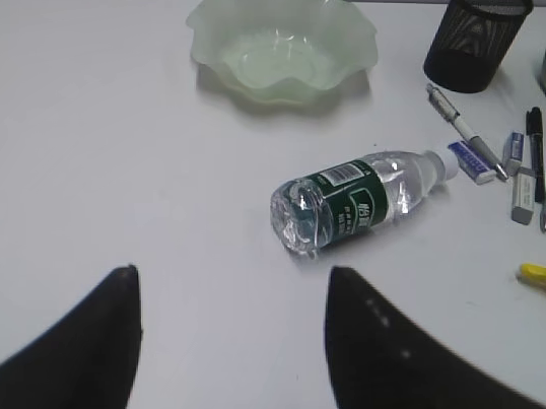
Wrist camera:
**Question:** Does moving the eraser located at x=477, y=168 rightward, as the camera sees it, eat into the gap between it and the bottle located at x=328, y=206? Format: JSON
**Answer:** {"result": "no"}

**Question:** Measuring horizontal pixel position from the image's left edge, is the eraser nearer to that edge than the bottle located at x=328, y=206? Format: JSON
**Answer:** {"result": "no"}

